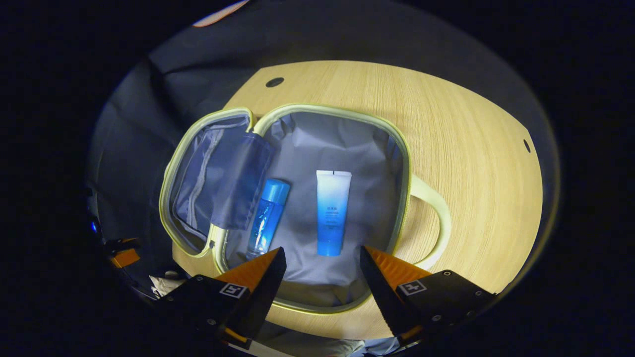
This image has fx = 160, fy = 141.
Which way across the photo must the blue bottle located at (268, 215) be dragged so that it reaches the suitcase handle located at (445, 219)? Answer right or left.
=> right
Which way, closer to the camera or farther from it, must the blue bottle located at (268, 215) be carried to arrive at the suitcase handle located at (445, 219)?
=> closer
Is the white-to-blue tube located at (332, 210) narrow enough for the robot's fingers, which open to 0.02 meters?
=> no
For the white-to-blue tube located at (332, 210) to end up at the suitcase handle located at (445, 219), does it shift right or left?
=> right
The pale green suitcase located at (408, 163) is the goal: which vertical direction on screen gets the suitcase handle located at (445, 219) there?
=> up
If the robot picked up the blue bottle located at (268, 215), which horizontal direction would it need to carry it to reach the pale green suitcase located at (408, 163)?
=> right
